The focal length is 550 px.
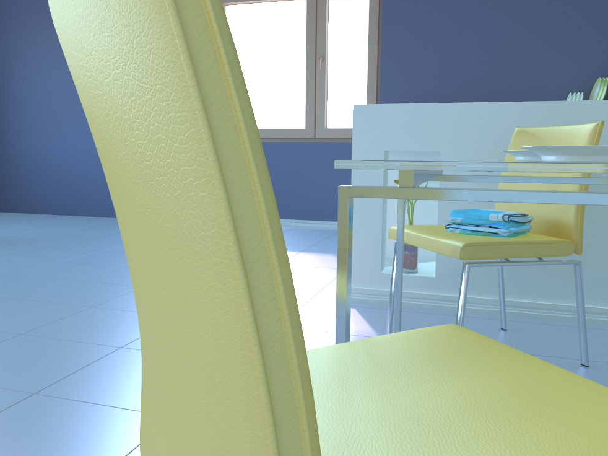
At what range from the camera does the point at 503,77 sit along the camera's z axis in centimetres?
402

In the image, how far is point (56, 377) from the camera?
1.47 metres

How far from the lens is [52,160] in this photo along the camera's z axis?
5305 mm

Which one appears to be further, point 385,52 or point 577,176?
point 385,52

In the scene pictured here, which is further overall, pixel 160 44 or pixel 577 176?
pixel 577 176

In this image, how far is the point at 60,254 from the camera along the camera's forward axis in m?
3.25

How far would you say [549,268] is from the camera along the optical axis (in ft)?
6.66

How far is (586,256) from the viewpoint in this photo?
6.53 feet

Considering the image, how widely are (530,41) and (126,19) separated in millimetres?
4290

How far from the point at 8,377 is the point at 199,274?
1500 mm

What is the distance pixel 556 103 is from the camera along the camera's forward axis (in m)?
1.96

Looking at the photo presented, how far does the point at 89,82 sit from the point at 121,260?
2973 millimetres

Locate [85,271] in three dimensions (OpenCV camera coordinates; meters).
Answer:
(-1.12, 0.22, 2.82)

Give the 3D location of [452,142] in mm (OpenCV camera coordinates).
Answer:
(564, -325, 2080)

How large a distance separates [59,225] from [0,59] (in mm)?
2016

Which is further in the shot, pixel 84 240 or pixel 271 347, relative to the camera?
pixel 84 240

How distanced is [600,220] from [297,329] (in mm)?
2040

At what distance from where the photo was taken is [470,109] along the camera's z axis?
2046 millimetres

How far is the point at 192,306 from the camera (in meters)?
0.24

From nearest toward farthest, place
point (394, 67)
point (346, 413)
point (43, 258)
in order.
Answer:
1. point (346, 413)
2. point (43, 258)
3. point (394, 67)

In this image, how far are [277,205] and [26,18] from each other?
3033mm

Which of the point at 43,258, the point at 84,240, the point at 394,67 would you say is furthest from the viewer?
the point at 394,67

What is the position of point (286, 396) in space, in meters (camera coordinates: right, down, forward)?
(-0.01, 0.07, 0.22)
